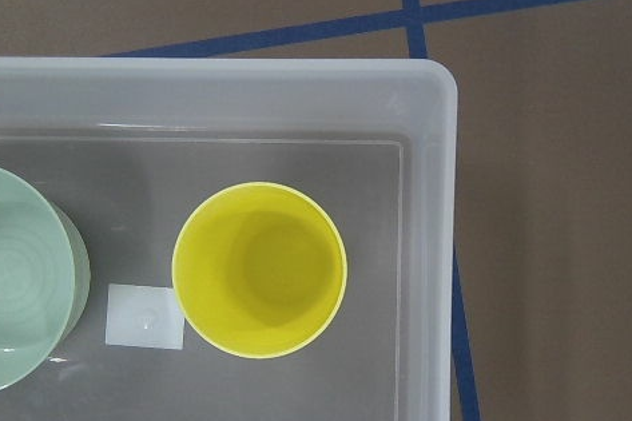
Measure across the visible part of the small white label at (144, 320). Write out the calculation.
Physical size ~ 3.5 cm
Edge pixels: (143, 347), (147, 286)
Size in pixels = sqrt((147 - 143)**2 + (347 - 286)**2) = 61 px
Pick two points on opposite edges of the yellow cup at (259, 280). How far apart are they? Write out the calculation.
Physical size ~ 7.8 cm
Edge pixels: (259, 182), (259, 357)
Size in pixels = 357 - 182 = 175 px
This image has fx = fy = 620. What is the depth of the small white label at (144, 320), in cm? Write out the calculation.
Distance = focal length * physical size / size in pixels = 620 * 3.5 / 61 = 35.6 cm
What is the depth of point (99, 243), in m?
0.358
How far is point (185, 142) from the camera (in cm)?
35.7
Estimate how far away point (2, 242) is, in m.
0.359
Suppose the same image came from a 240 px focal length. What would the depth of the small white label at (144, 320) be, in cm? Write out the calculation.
Distance = focal length * physical size / size in pixels = 240 * 3.5 / 61 = 13.8 cm
